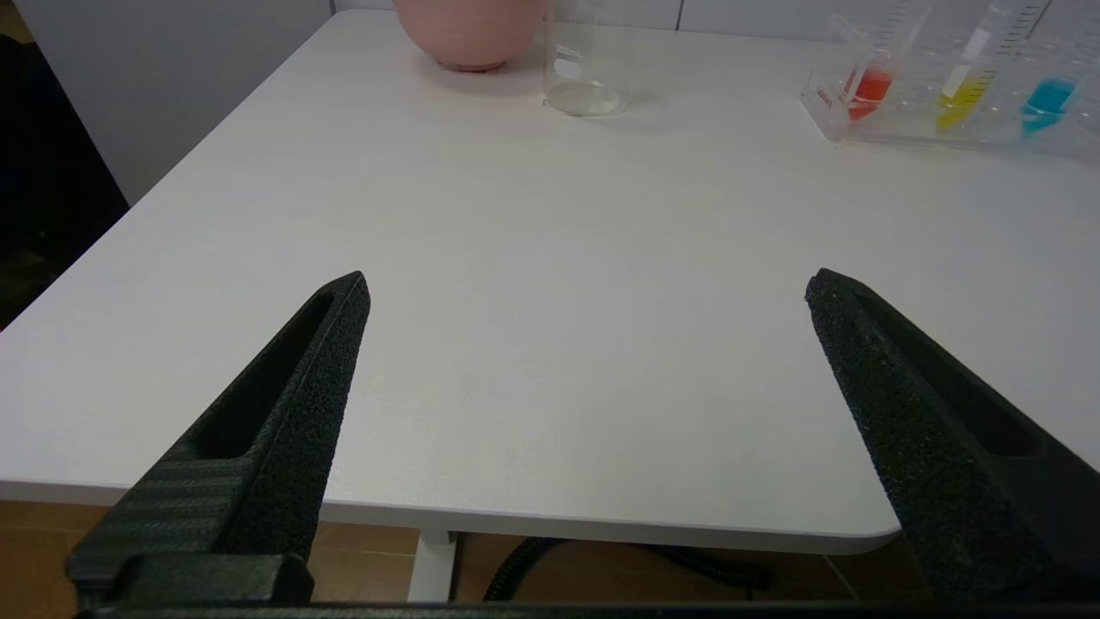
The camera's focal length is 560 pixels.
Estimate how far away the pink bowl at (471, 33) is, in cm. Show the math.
True size ≈ 11.3 cm
Edge pixels: (408, 35), (534, 35)
Size in pixels = 534 - 408 = 126 px
Distance from the camera = focal length * true size / size in pixels = 560 * 11.3 / 126 = 50.2 cm
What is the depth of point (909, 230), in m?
0.369
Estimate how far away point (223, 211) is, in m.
0.349
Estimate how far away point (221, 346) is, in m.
0.268
